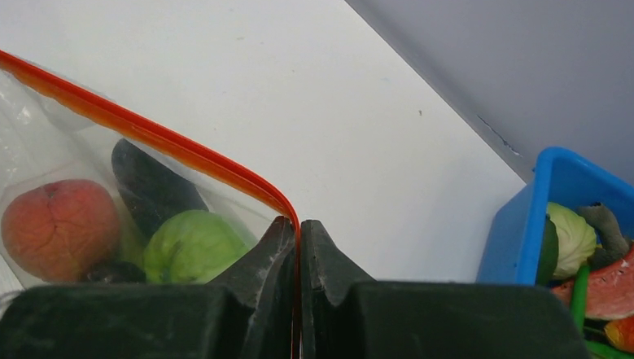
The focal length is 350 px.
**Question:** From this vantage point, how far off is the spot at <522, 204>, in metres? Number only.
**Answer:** 0.444

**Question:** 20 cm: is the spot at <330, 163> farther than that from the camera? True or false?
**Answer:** true

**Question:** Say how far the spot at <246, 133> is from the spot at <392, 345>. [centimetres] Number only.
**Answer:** 46.5

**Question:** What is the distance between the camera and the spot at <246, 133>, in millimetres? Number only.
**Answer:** 479

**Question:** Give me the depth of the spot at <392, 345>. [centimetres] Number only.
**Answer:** 3.4

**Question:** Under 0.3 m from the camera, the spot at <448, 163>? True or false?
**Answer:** false

